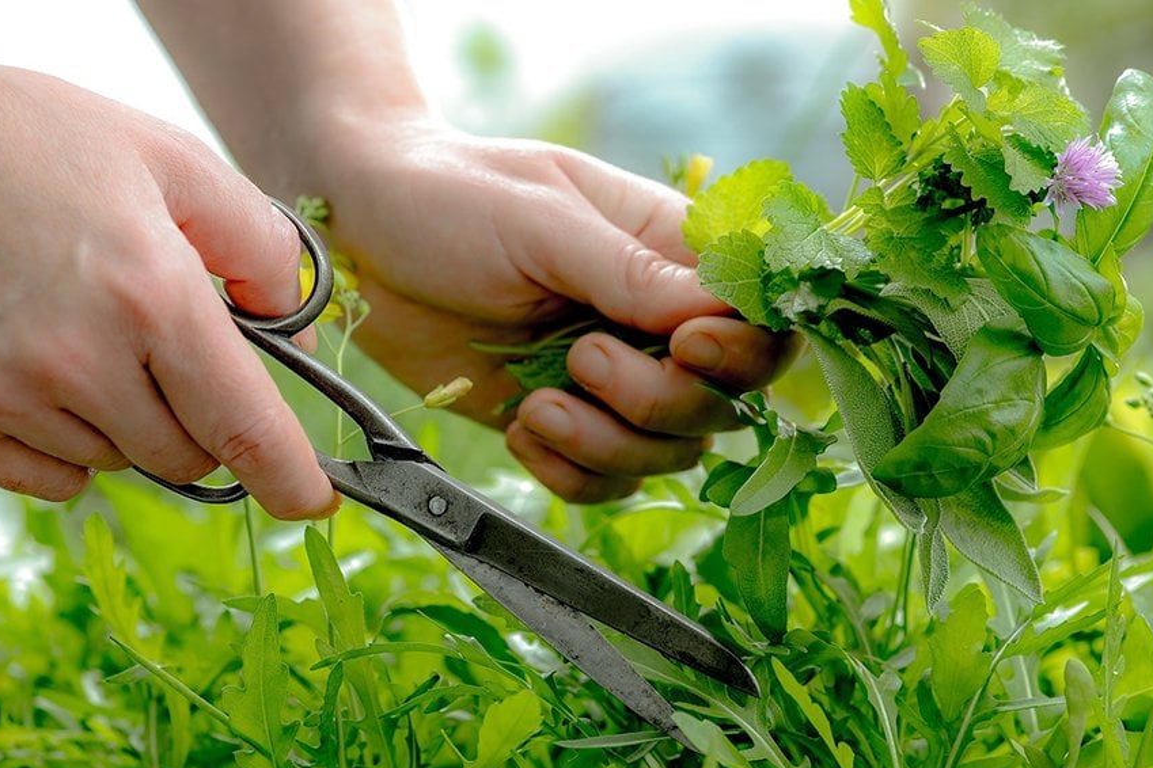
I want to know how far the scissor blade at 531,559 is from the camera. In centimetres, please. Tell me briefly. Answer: Roughly 57.5 cm from the viewpoint.
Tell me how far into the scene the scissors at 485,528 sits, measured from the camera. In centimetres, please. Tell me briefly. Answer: Around 57.9 cm.
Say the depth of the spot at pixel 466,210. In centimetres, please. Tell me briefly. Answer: The camera is 68.9 cm from the spot at pixel 466,210.
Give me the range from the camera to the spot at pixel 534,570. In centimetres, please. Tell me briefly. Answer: It's roughly 57.5 cm from the lens.
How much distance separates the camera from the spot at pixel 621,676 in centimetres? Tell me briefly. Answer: Depth: 56.4 cm.
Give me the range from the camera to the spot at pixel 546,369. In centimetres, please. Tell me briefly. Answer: Close to 70.2 cm.
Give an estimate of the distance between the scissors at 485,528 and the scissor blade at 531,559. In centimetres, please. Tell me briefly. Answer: Straight line: 1.6 cm.
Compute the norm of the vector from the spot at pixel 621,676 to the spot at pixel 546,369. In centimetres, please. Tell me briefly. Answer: My estimate is 16.6 cm.
